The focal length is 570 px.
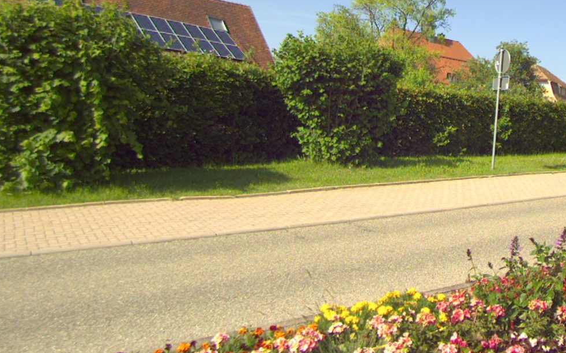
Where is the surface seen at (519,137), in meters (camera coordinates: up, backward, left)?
(1.38, -20.96, -9.18)

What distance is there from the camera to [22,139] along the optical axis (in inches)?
365

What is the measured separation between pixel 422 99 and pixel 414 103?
0.31m

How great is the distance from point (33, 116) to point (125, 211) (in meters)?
2.24

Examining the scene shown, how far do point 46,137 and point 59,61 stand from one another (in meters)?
1.12

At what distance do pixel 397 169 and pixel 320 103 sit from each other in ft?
7.34

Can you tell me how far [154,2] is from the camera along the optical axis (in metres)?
34.2

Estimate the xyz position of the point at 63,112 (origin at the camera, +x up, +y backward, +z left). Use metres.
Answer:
(0.99, -9.58, 3.38)

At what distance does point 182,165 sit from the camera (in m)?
13.0

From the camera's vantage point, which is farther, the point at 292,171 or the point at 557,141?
the point at 557,141

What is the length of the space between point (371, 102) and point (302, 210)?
486cm

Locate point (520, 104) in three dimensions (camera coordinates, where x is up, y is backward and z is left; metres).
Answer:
(2.61, -20.62, -9.13)

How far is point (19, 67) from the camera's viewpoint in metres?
8.96

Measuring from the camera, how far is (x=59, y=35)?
30.1 feet

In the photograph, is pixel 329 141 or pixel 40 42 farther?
pixel 329 141

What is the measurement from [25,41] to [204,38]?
25114 millimetres

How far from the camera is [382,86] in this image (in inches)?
515

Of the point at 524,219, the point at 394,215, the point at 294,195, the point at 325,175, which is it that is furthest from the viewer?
the point at 325,175

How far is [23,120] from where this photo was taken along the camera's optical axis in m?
9.65

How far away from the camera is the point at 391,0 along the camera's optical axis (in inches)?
1826

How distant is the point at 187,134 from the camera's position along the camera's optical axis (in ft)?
42.2

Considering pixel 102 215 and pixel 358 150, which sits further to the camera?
pixel 358 150

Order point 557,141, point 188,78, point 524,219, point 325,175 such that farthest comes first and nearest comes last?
point 557,141
point 188,78
point 325,175
point 524,219
